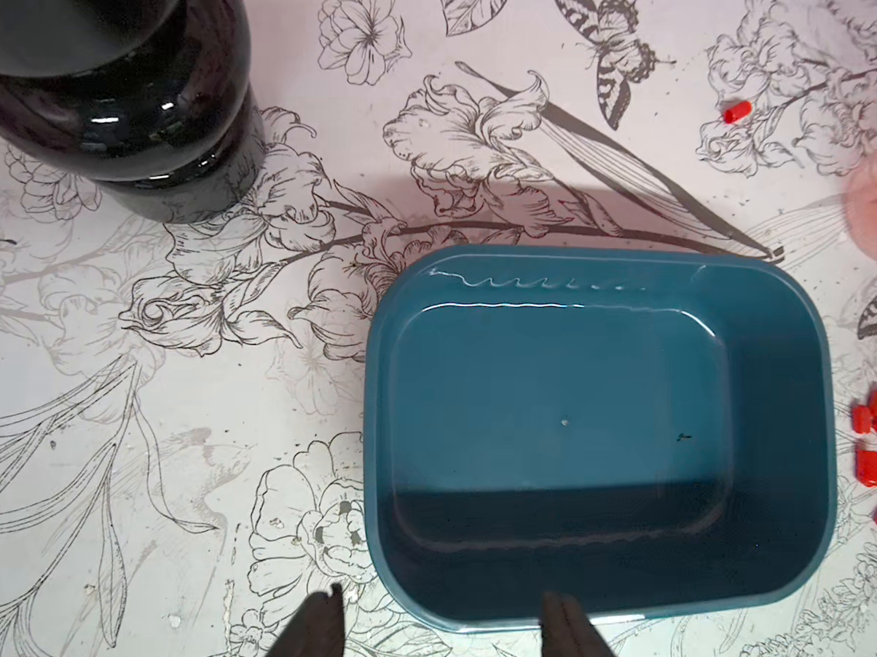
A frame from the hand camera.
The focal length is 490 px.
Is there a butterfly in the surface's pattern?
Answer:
Yes, there is.
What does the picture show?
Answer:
An empty teal tub sits on a surface with a floral and butterfly pattern, with a glossy black object at the top left and small red pieces to the right.
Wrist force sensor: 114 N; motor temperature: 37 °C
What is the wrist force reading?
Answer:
114 N
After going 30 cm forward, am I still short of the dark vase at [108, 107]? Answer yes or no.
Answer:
No
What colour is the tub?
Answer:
Teal blue.
